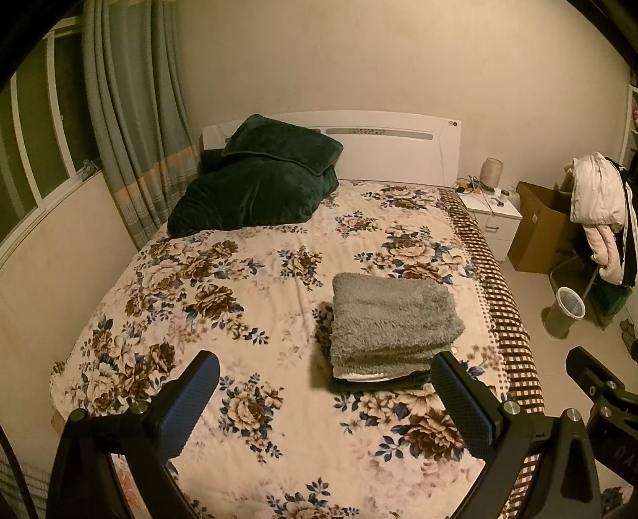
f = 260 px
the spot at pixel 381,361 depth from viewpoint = 50.0 cm
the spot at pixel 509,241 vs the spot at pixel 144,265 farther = The spot at pixel 509,241
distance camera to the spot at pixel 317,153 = 135.0 cm
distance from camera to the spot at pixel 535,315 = 120.0 cm
